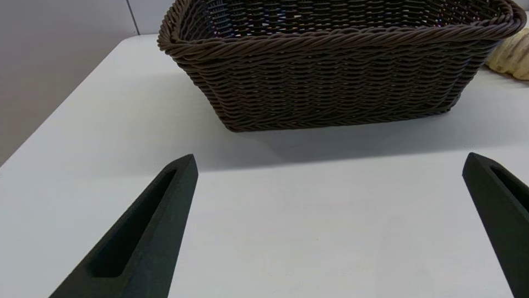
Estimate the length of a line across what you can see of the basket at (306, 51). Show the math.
Actual size ≈ 26.0 cm
Opposite edges: (166, 53), (489, 53)
Size in the image = 489 - 166 = 323 px
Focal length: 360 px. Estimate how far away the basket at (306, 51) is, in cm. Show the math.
Depth = focal length × actual size / size in the image = 360 × 26.0 / 323 = 29.0 cm
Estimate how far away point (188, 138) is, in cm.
35.3
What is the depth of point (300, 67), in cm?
28.5
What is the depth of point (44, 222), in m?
0.277
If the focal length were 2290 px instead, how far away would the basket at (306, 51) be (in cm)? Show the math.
Depth = focal length × actual size / size in the image = 2290 × 26.0 / 323 = 184.3 cm
